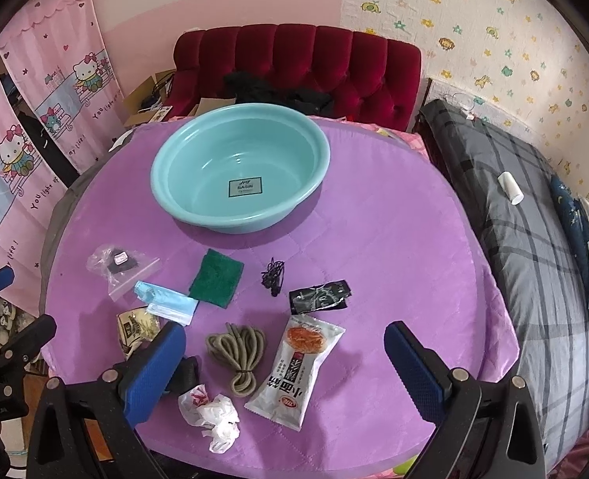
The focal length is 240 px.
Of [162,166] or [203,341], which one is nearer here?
[203,341]

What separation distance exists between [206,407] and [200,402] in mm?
26

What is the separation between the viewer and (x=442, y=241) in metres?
0.358

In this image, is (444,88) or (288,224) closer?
(288,224)

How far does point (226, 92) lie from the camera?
1.013 metres

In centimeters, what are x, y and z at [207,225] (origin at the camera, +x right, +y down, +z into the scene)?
(-10.1, -1.7, 26.8)

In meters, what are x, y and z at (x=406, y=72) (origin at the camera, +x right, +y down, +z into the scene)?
(0.540, -0.810, 0.862)

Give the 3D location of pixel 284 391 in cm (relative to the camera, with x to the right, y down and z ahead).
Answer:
(-1.1, 17.9, 24.4)

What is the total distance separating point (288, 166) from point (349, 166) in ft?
0.390

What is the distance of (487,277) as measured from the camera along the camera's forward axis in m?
0.317

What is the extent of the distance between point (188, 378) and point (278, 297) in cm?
16.3

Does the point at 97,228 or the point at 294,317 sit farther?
the point at 97,228

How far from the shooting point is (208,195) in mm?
403

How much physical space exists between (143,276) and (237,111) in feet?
1.096

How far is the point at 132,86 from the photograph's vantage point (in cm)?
111.0

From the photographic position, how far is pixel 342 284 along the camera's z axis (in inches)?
11.98

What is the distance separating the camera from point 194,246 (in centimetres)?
35.7

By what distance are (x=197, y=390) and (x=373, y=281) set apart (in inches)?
11.05

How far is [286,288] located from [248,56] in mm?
1130

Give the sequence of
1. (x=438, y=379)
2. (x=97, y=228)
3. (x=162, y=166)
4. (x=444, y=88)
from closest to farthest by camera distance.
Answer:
(x=438, y=379), (x=162, y=166), (x=97, y=228), (x=444, y=88)

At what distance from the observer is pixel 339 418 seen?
239 millimetres

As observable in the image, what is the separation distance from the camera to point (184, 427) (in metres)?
0.225

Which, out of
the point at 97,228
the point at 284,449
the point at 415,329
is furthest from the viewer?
the point at 97,228
